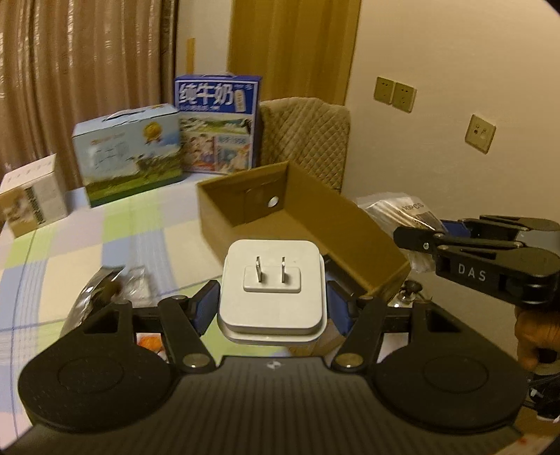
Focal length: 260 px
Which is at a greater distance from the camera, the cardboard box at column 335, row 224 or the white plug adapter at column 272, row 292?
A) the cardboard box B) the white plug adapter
A)

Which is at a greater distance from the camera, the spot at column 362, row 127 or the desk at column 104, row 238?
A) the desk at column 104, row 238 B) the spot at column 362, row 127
B)

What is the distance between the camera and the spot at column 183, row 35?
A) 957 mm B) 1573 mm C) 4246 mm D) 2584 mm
A)

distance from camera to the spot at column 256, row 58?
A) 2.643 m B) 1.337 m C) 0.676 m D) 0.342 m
C)

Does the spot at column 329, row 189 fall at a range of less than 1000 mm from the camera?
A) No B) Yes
B)

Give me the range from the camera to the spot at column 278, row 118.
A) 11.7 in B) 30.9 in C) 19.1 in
B)

